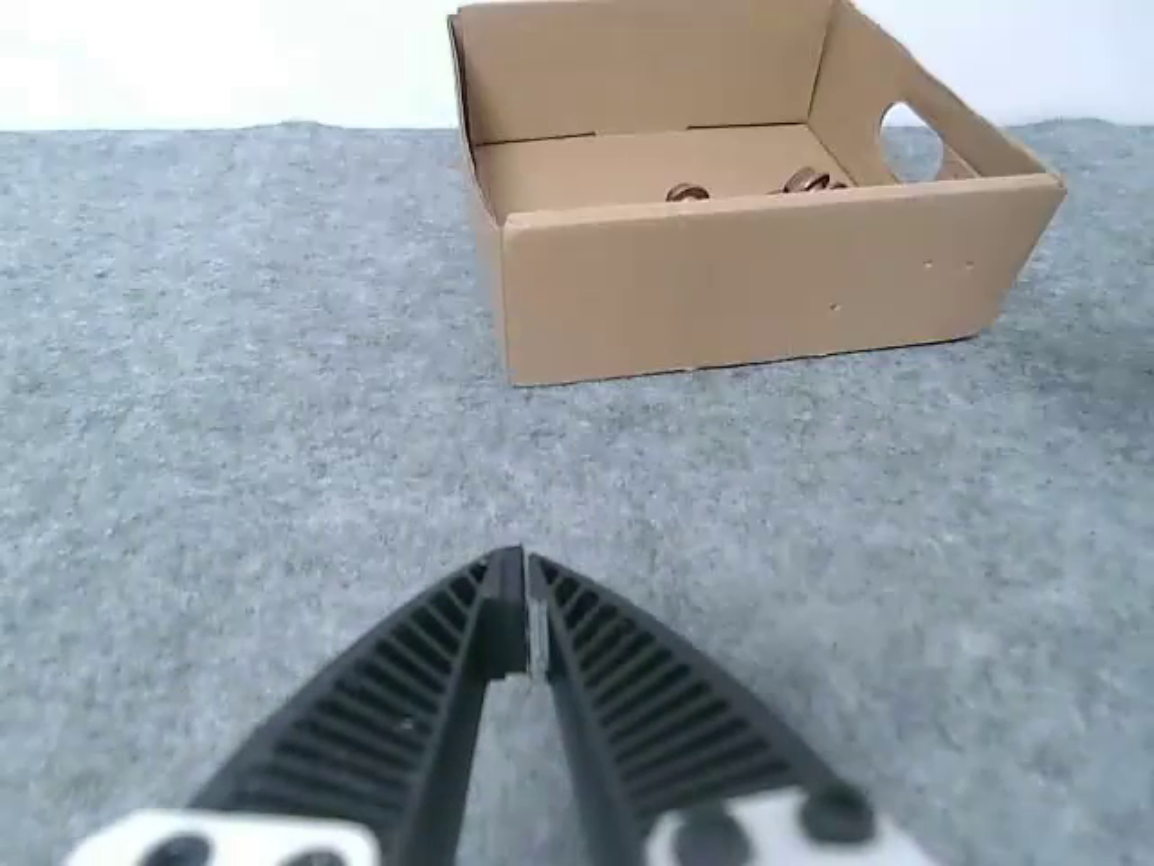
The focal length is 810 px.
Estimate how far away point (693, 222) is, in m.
0.252
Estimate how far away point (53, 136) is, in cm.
41.1
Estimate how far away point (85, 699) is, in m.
0.207
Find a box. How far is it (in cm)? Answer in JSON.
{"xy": [723, 289], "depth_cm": 27.4}
